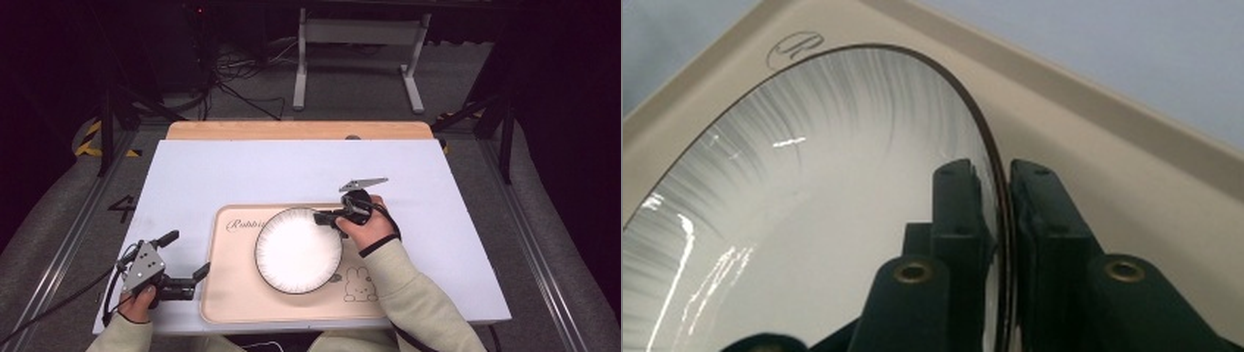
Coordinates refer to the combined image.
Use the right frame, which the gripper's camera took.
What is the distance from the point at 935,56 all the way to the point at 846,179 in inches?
2.80

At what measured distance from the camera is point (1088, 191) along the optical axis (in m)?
0.146

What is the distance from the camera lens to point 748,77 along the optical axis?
260 millimetres

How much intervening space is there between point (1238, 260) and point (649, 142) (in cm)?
28.6

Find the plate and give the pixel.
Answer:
(823, 193)

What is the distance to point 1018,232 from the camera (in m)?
0.084

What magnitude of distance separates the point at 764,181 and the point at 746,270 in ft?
0.115

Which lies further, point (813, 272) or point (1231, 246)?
point (813, 272)

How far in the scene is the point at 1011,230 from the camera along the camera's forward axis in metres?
0.086

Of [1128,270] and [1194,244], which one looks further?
[1194,244]

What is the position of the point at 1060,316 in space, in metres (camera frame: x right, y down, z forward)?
(0.021, 0.023, 0.075)

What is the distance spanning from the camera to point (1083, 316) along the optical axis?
0.232 ft

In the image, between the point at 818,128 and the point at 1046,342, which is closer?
the point at 1046,342

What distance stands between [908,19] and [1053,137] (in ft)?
0.339

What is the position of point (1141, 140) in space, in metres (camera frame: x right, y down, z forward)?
(0.066, -0.011, 0.144)

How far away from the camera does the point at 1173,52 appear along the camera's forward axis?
0.540ft

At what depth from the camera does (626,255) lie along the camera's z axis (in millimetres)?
183

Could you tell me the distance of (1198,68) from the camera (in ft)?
0.515
